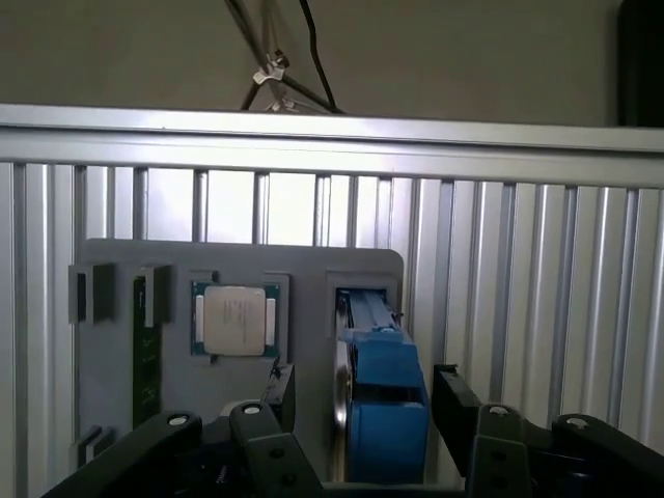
The estimated distance from the holder plate @ <301, 269> to the chip @ <233, 321> is 5 cm.
Comparing the holder plate @ <301, 269> with the disk @ <382, 415>, the object at greater depth is the holder plate.
The real-world distance between the disk @ <382, 415> and pixel <117, 267> is approximately 21 cm.
Looking at pixel <111, 97> and the chip @ <233, 321>, the one further back is pixel <111, 97>.
Measured in 3D, the distance from pixel <595, 316> to pixel <572, 386> is 5 cm.
The z-distance from the camera to pixel <420, 348> is 27 cm.
Relative to the camera, pixel <204, 250> sits at a depth of 26 cm.
